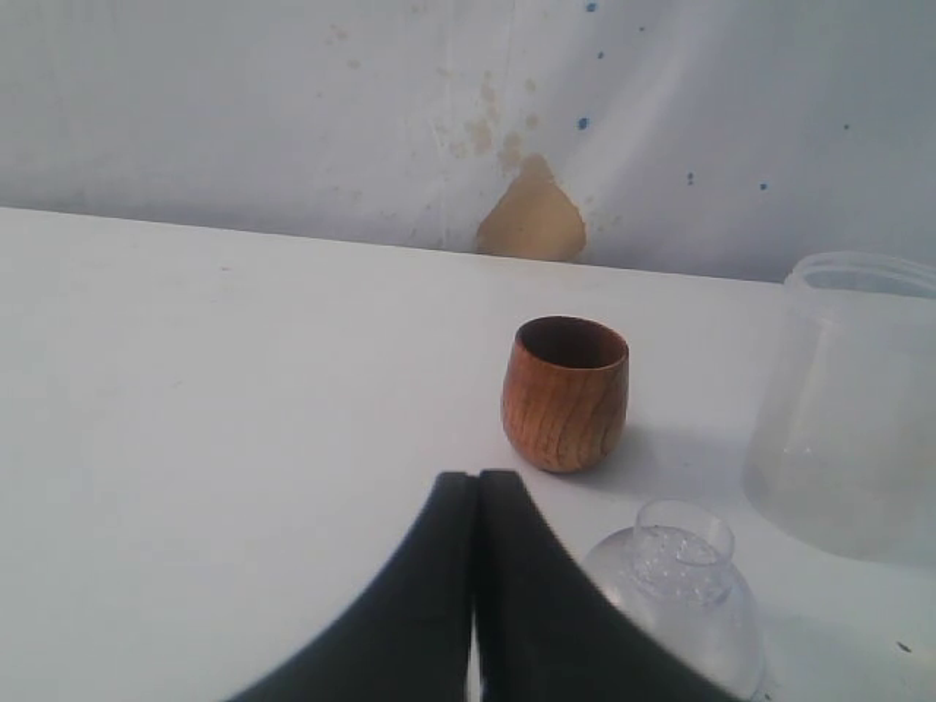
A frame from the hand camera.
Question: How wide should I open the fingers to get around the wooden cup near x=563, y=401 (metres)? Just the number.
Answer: 0.070

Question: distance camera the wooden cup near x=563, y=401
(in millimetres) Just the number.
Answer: 392

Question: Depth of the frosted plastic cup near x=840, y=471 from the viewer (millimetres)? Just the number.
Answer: 370

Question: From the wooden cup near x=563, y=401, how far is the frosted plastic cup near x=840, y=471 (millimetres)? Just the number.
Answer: 143

